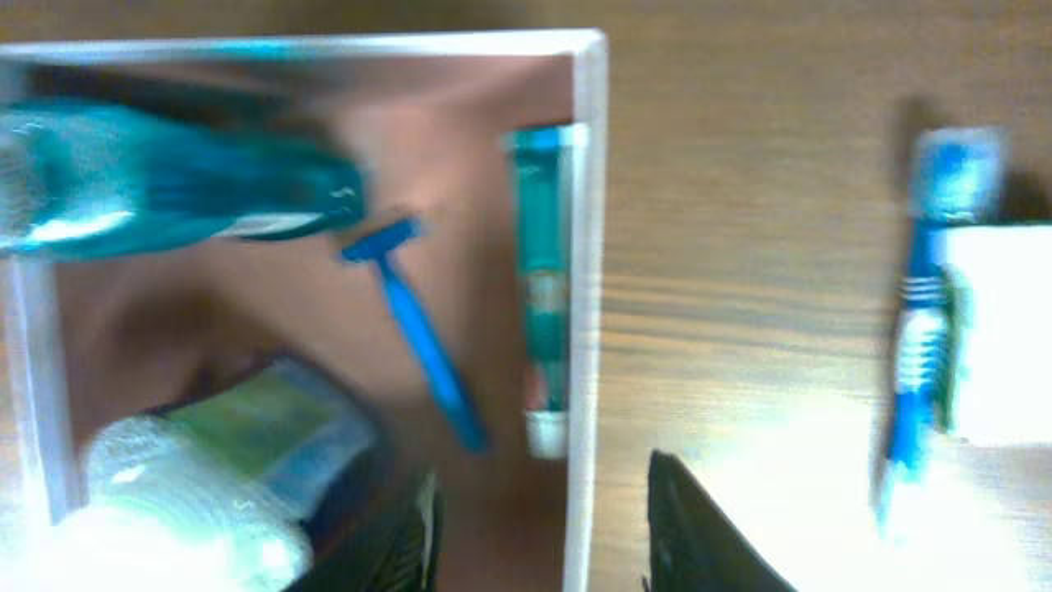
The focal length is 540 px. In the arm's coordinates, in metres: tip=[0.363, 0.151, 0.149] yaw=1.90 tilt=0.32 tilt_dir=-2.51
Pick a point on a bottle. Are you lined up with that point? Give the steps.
Bottle: at (125, 181)
Going straight down, the gripper lands at: (555, 336)
Gap right in the image: about -0.099 m
Gap up in the image: about 0.058 m
Image right, in the arm's axes = (cos(yaw), sin(yaw)) = (cos(1.90), sin(1.90)) = (-0.323, 0.946)
Image up, in the arm's axes = (-sin(yaw), cos(yaw)) = (-0.946, -0.323)
Move = gap right * image right + gap up * image up = -0.099 * (-0.323, 0.946) + 0.058 * (-0.946, -0.323) = (-0.023, -0.112) m
New position = tip + move = (0.363, 0.151) + (-0.023, -0.112) = (0.340, 0.039) m
Length of the move = sqrt((-0.023)^2 + (-0.112)^2) = 0.114 m
Lined up (within 0.02 m)? 0.114 >= 0.02, so no
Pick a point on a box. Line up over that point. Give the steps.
Box: at (418, 99)
Going straight down, the gripper lands at: (555, 336)
Gap right in the image: about -0.065 m
Gap up in the image: about 0.106 m
Image right, in the arm's axes = (cos(yaw), sin(yaw)) = (cos(1.90), sin(1.90)) = (-0.323, 0.946)
Image up, in the arm's axes = (-sin(yaw), cos(yaw)) = (-0.946, -0.323)
Move = gap right * image right + gap up * image up = -0.065 * (-0.323, 0.946) + 0.106 * (-0.946, -0.323) = (-0.079, -0.096) m
New position = tip + move = (0.363, 0.151) + (-0.079, -0.096) = (0.284, 0.055) m
Length of the move = sqrt((-0.079)^2 + (-0.096)^2) = 0.124 m
Already lined up (within 0.02 m)? 0.124 >= 0.02, so no
